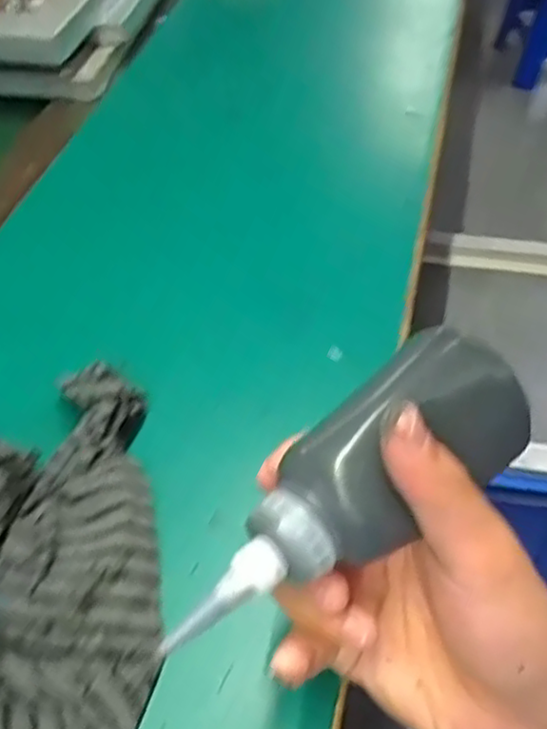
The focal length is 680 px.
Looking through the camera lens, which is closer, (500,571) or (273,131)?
(500,571)

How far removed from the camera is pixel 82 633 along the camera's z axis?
0.941 ft

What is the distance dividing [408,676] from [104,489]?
0.533 feet

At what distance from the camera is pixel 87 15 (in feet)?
2.10

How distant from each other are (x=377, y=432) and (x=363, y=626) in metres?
0.07

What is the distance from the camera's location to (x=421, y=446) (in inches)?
7.98

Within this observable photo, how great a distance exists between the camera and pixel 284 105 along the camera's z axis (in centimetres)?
90.3

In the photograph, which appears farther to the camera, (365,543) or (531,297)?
(531,297)

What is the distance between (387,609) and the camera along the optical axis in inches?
10.24

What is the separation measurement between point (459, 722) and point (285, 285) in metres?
0.87

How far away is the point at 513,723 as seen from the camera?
23.0cm

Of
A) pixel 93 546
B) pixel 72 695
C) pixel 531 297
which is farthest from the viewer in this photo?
pixel 531 297

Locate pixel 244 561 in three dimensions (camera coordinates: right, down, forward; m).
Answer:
(-0.009, 0.060, 0.206)

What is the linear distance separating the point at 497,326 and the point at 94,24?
25.66 inches

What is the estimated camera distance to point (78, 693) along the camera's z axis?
26.9cm

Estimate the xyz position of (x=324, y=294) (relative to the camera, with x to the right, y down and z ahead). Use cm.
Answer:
(8.1, -11.0, 107.0)

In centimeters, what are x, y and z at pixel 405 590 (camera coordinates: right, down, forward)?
(5.0, 8.5, 25.4)

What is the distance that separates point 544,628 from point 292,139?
0.79 m

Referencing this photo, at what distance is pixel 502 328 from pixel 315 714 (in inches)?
30.47

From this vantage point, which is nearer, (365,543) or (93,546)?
(365,543)

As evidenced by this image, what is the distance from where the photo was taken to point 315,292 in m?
1.07

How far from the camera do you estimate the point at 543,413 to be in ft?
3.08

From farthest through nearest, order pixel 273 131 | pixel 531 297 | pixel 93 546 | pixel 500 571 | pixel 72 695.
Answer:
1. pixel 531 297
2. pixel 273 131
3. pixel 93 546
4. pixel 72 695
5. pixel 500 571
